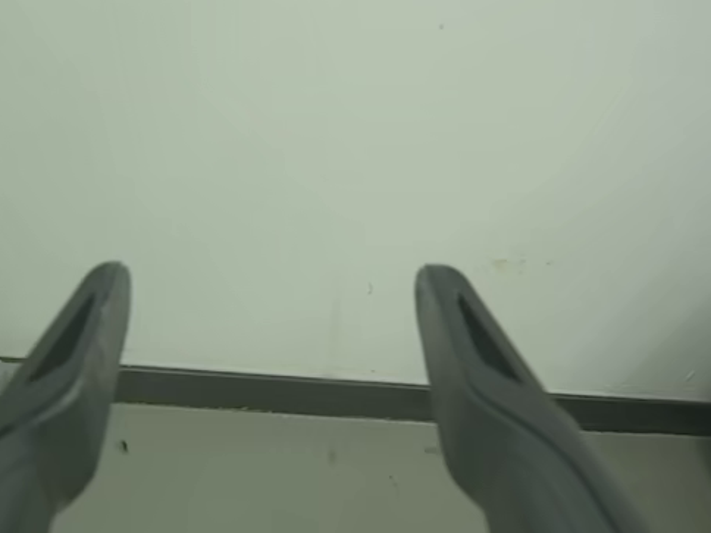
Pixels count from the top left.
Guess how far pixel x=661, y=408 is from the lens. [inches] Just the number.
31.3
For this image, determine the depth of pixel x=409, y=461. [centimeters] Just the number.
73.9
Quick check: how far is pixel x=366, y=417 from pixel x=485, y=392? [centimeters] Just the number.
69.5
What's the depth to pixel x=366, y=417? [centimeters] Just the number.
77.2
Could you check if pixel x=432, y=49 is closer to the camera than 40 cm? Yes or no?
no
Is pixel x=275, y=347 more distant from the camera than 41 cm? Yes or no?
yes
